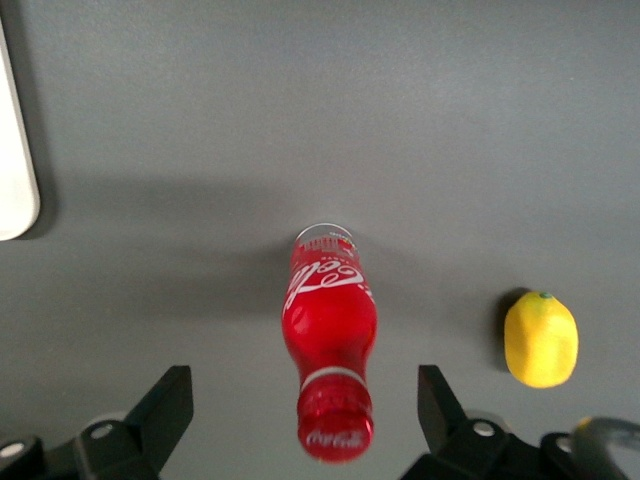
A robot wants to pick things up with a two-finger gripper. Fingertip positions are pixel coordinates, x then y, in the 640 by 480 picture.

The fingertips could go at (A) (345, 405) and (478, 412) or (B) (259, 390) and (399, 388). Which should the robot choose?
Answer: B

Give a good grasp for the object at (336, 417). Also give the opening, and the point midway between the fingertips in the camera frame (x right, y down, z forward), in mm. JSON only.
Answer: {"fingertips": [[262, 335], [405, 402]], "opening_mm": 68, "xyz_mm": [5, 54, 158]}

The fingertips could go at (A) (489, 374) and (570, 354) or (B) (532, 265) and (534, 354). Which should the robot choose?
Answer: A

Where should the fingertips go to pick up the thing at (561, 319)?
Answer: [[479, 343], [583, 325]]

